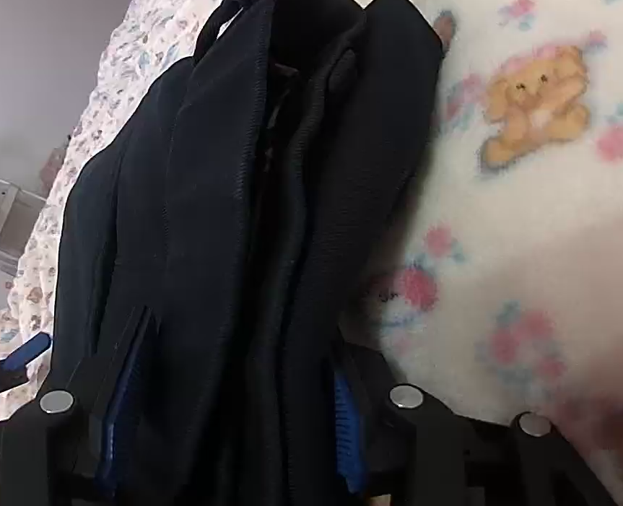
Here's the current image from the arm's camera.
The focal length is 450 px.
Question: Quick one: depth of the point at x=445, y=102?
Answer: That's 10.7 cm.

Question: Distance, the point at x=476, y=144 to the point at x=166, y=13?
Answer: Best guess: 76.0 cm.

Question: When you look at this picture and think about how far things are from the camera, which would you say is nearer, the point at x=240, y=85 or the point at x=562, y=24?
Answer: I'd say the point at x=562, y=24.

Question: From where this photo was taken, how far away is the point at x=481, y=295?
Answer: Close to 8.5 cm.

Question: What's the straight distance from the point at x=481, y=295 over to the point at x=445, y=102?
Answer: Best guess: 5.1 cm.

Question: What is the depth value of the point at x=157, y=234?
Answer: Around 14.9 cm.

